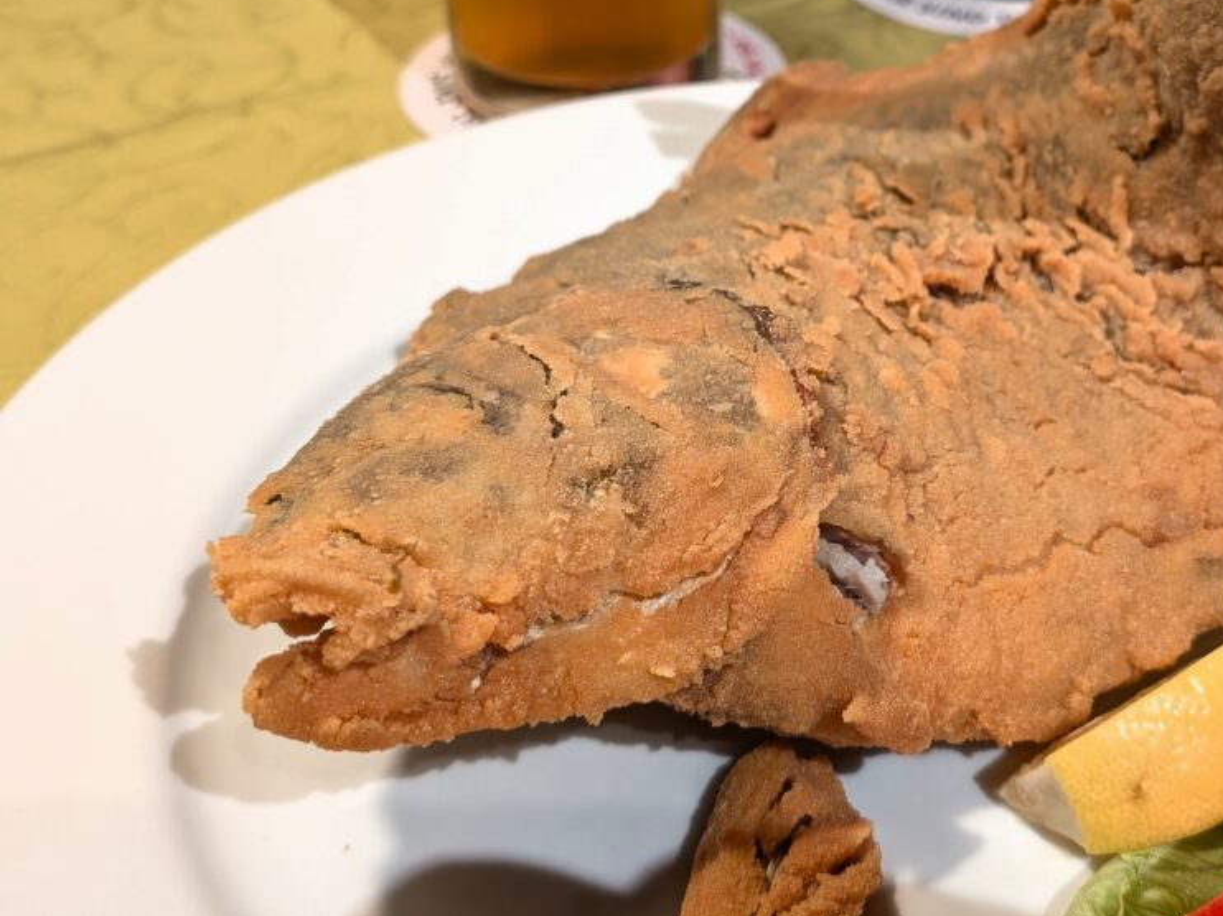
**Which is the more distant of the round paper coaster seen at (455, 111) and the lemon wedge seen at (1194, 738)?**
The round paper coaster.

